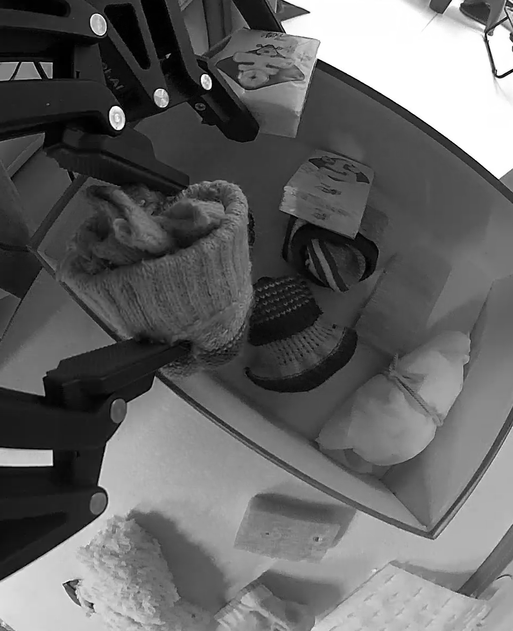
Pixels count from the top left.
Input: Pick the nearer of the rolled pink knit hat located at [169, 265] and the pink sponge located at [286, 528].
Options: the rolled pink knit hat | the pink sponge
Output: the rolled pink knit hat
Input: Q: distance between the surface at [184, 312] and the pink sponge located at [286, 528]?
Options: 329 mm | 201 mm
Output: 201 mm
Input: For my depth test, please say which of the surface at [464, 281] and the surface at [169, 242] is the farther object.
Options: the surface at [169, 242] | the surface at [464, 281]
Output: the surface at [464, 281]
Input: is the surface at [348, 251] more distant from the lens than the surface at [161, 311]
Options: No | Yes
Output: Yes
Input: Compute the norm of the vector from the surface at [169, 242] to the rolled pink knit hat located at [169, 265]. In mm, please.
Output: 8 mm
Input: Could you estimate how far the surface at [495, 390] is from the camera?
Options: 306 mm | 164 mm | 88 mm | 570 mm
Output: 164 mm
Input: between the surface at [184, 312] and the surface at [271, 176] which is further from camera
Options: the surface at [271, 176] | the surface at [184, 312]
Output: the surface at [271, 176]
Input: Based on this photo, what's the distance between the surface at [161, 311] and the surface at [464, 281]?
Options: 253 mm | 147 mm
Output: 253 mm
